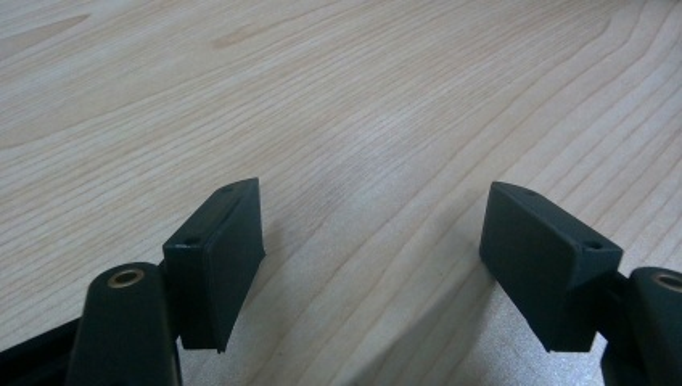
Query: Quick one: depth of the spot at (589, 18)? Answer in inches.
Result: The z-distance from the camera to the spot at (589, 18) is 6.2 inches.
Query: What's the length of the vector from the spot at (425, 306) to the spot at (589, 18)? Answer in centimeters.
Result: Measured point to point, the spot at (425, 306) and the spot at (589, 18) are 15.4 centimeters apart.
